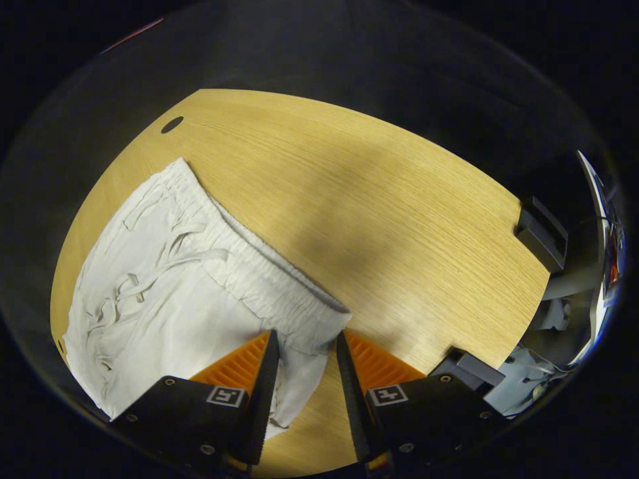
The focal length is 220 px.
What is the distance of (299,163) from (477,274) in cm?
20.4

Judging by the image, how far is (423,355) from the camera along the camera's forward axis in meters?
0.125

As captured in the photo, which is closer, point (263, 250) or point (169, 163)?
point (263, 250)

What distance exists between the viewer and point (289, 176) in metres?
0.196

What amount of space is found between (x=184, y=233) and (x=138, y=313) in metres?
0.112

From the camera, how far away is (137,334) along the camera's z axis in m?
0.136

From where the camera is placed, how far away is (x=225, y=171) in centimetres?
20.8

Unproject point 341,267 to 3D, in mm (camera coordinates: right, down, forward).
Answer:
(17, 24, 158)

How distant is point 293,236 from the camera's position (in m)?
0.171

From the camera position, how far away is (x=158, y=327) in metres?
0.139

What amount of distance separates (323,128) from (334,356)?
0.261 metres

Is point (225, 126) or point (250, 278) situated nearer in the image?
point (250, 278)

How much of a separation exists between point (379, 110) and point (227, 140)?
7.83 inches

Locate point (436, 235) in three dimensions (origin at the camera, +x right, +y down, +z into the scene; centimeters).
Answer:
(9.8, -0.5, 16.0)

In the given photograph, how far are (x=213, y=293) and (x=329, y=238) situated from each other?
107mm

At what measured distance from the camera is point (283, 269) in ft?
0.520

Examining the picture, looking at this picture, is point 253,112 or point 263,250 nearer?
point 263,250

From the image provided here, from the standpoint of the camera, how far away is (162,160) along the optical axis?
9.45 inches

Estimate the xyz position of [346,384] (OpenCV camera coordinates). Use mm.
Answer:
(16, 86, 87)

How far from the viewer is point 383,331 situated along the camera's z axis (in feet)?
0.447

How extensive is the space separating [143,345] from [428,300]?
267mm
